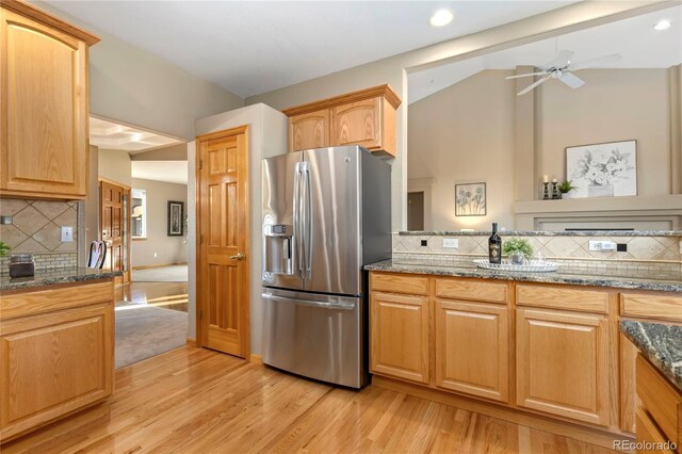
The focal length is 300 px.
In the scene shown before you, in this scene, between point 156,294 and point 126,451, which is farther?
point 156,294

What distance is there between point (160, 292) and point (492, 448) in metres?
5.81

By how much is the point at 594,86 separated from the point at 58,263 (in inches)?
293

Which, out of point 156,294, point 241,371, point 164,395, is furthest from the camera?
point 156,294

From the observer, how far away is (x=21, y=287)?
5.22 ft

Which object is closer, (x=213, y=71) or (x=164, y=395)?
(x=164, y=395)

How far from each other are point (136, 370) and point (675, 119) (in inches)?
302

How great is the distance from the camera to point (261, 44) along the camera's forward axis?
2766 millimetres

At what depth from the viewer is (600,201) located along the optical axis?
4.85 meters

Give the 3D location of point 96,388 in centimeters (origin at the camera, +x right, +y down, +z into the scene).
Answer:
(-153, 101, 191)

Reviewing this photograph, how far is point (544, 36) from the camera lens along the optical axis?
8.02 ft

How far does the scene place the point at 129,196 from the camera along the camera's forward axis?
6.65 m

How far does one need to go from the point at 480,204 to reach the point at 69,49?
5743 mm

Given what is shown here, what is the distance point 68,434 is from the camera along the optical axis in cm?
177

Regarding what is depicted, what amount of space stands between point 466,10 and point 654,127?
4.61 metres

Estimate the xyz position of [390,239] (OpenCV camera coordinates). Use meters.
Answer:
(0.46, 0.11, 2.83)

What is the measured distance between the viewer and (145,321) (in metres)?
3.92

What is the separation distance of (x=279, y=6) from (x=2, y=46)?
5.57 feet

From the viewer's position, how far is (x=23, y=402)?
1616mm

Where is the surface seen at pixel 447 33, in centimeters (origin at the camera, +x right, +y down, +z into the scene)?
(92, -168, 263)

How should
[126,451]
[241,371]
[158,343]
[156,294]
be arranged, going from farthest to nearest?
[156,294], [158,343], [241,371], [126,451]

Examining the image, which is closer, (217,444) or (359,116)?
(217,444)

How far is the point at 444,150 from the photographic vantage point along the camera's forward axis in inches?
237
